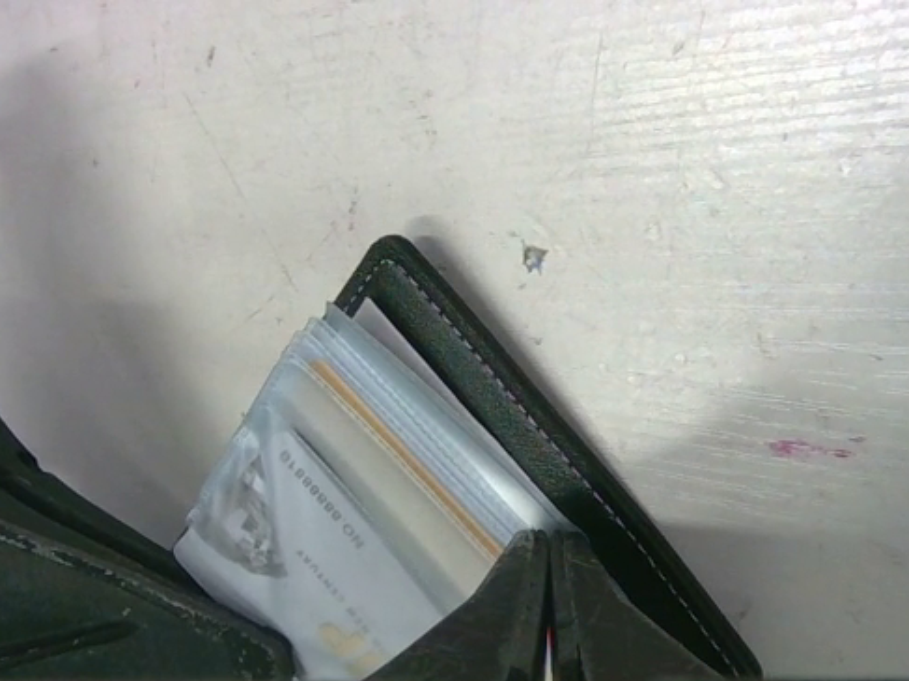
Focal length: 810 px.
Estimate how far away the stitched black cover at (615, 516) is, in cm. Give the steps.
Physical span ≈ 9.9 cm
Opposite edges: (362, 262), (755, 658)
Span in the image = sqrt((755 - 362)^2 + (658 - 262)^2) = 558 px
Distance = focal length * physical span / span in the image = 810 * 9.9 / 558 = 14.4 cm
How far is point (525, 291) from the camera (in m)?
0.14
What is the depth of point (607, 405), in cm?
14.1
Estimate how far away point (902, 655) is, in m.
0.13
